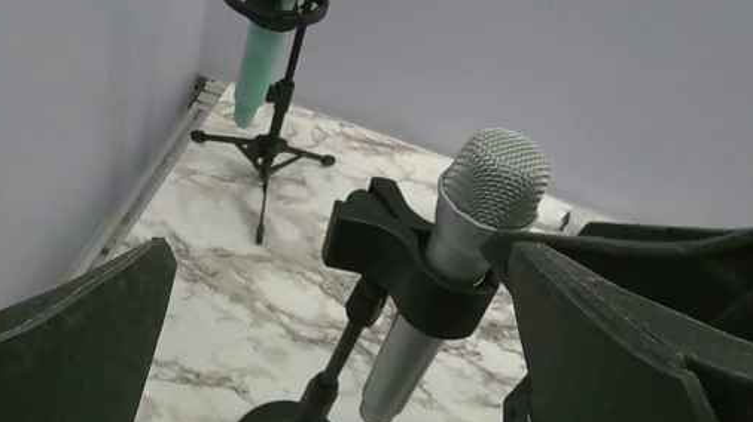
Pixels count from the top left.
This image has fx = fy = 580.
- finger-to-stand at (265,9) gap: 15.9 in
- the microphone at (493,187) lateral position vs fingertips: right: 2.4 in
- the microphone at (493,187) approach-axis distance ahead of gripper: 3.3 in
